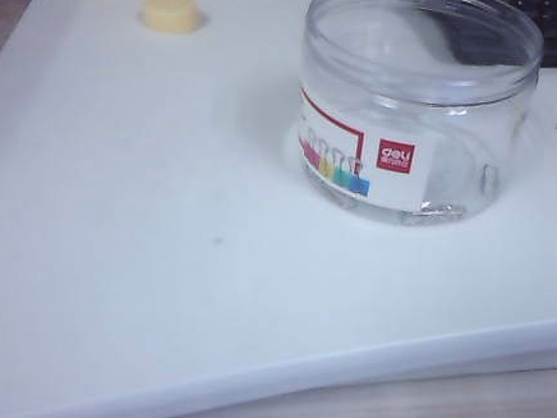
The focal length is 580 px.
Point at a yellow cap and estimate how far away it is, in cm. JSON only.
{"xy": [170, 13], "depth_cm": 35.3}
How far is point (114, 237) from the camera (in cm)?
22.4
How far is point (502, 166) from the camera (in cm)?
25.0
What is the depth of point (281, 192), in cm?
25.3
